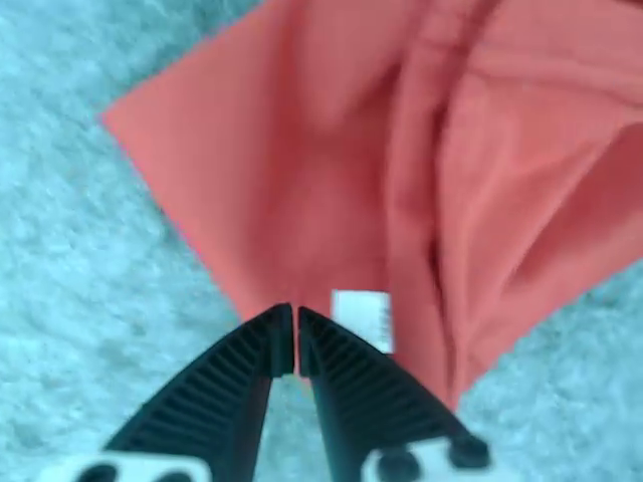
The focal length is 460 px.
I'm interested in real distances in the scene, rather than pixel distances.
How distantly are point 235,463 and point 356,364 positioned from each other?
0.110 ft

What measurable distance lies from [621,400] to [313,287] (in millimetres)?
113

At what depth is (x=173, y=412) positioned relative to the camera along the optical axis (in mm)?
89

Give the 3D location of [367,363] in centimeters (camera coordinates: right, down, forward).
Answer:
(1.2, 2.9, 10.4)

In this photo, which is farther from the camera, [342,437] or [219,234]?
[219,234]

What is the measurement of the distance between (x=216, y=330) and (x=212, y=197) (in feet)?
0.187

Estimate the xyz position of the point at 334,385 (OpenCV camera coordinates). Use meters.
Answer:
(0.005, 0.032, 0.099)

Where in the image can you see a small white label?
[362,316]

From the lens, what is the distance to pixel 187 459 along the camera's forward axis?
79mm

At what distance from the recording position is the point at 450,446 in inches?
3.03

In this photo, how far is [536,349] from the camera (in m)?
0.148

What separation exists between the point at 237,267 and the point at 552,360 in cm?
10.7

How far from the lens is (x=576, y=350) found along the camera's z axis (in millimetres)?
147

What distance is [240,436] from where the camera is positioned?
0.089 metres

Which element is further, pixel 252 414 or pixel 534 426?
pixel 534 426

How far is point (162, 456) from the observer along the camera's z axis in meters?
0.079

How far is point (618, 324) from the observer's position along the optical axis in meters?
0.141

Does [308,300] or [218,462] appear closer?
[218,462]
